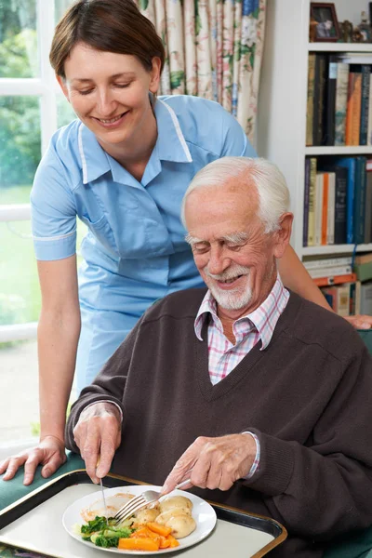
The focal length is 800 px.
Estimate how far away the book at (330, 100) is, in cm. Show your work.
Opposite edges: (330, 57), (328, 145)
Physical size ≈ 34.4 cm
Apparent size = √((330 − 328)² + (145 − 57)²) = 88 px
Depth = focal length × physical size / apparent size = 800 × 34.4 / 88 = 312.7 cm
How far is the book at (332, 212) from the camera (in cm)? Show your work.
Opposite edges: (332, 172), (330, 244)
Physical size ≈ 29.2 cm
Apparent size = √((332 − 330)² + (244 − 172)²) = 72 px
Depth = focal length × physical size / apparent size = 800 × 29.2 / 72 = 324.4 cm
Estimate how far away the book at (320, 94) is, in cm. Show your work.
Opposite edges: (321, 53), (318, 145)
Physical size ≈ 35.6 cm
Apparent size = √((321 − 318)² + (145 − 53)²) = 92 px
Depth = focal length × physical size / apparent size = 800 × 35.6 / 92 = 309.6 cm
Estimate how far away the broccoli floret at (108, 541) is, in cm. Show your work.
Opposite edges: (95, 540), (118, 543)
Physical size ≈ 3.7 cm
Apparent size = √((118 − 95)² + (543 − 540)²) = 23 px
Depth = focal length × physical size / apparent size = 800 × 3.7 / 23 = 128.7 cm
